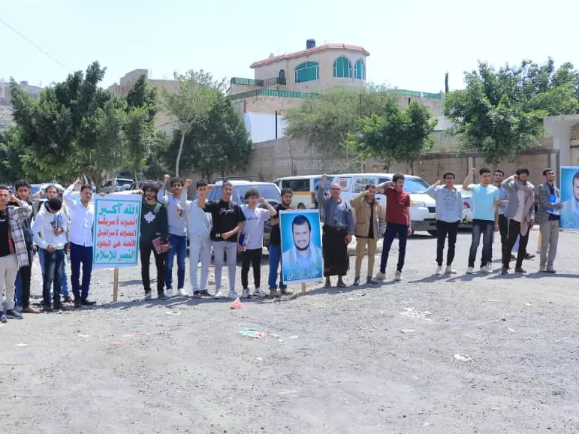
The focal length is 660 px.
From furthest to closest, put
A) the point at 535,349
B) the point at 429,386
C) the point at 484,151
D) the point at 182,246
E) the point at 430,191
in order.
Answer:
the point at 484,151 → the point at 430,191 → the point at 182,246 → the point at 535,349 → the point at 429,386

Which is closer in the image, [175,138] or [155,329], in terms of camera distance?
[155,329]

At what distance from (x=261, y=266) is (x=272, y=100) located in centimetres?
3634

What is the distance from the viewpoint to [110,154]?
31.8 metres

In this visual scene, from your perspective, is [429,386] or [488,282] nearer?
[429,386]

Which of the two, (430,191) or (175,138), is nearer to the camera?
(430,191)

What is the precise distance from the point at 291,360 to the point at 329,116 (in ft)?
108

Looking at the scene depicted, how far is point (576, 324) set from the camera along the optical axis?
798 cm

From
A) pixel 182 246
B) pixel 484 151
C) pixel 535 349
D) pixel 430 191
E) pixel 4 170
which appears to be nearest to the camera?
pixel 535 349

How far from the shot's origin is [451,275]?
11.9 metres

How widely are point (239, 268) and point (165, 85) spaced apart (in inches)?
1784

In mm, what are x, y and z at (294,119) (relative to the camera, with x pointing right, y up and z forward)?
(267, 6018, 40214)

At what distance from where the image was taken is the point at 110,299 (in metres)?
10.5

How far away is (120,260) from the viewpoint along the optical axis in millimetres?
10051

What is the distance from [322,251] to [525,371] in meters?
4.92

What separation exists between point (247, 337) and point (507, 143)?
2267 centimetres

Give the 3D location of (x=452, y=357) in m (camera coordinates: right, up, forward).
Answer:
(1.65, -1.42, 6.82)

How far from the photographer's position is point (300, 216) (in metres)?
10.6

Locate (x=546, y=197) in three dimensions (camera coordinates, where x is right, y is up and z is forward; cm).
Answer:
(458, 35, 1200)

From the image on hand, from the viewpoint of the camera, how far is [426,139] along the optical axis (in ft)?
104

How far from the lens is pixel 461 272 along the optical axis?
12191 mm

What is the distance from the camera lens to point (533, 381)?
19.8 feet

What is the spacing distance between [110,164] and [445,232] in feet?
78.4
